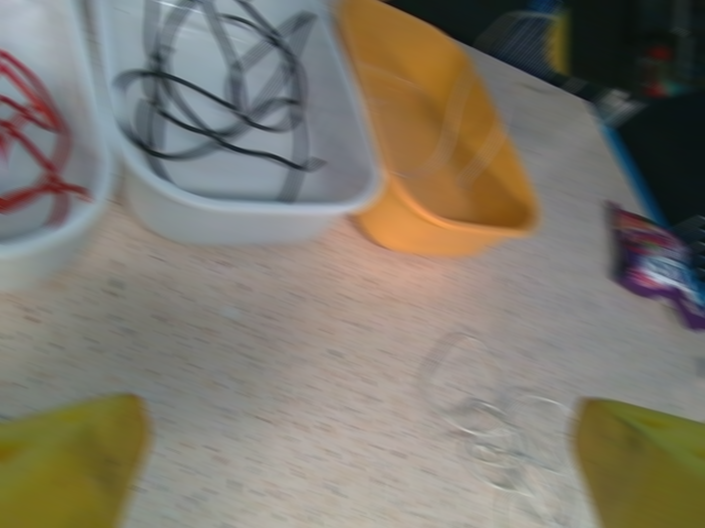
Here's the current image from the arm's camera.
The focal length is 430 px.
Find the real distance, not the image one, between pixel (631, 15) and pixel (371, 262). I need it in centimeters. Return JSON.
{"value_cm": 21.1}

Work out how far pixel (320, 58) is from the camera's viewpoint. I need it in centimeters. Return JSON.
{"value_cm": 34.0}

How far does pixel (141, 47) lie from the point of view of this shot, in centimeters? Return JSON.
{"value_cm": 31.1}

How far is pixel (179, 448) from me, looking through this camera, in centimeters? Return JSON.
{"value_cm": 21.3}

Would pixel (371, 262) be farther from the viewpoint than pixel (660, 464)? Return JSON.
{"value": true}

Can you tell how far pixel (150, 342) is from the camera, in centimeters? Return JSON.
{"value_cm": 22.9}

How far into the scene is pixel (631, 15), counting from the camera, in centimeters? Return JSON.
{"value_cm": 19.3}

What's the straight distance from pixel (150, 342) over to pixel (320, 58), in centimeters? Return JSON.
{"value_cm": 24.8}

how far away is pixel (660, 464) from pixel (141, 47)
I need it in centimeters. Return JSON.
{"value_cm": 37.1}

